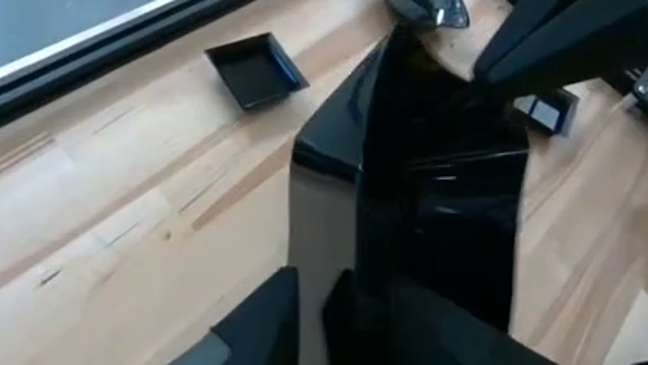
Let me know the depth of the spot at pixel (190,98). Report lengths in m. 0.384
Tell which is farther away: the spot at pixel (590,88) or the spot at pixel (325,341). spot at pixel (590,88)
How far away does the spot at pixel (104,204) sit from the point where this was shot? Report lengths in m. 0.321
In terms of distance to the camera, which is greater: the spot at pixel (180,225) or the spot at pixel (274,330)? spot at pixel (180,225)
